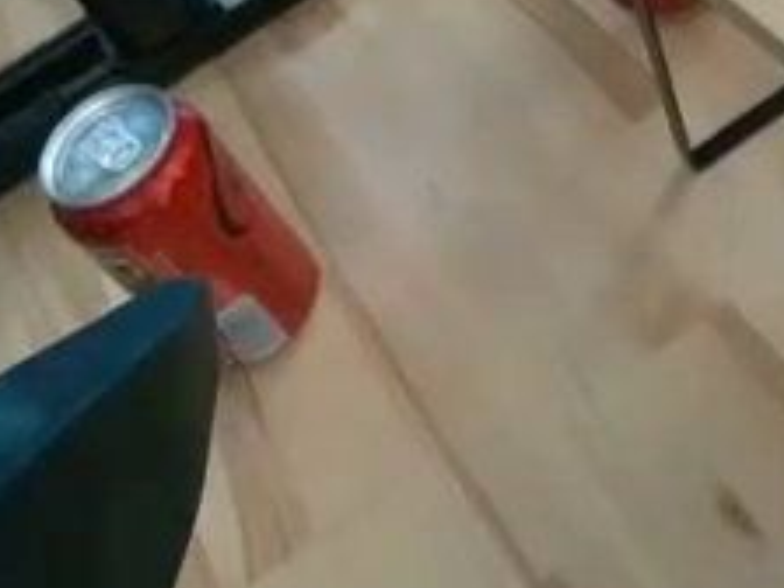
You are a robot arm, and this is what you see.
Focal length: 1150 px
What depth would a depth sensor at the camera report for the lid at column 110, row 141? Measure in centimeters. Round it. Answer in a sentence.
The camera is 41 cm from the lid at column 110, row 141.

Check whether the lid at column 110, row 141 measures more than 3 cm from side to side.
yes

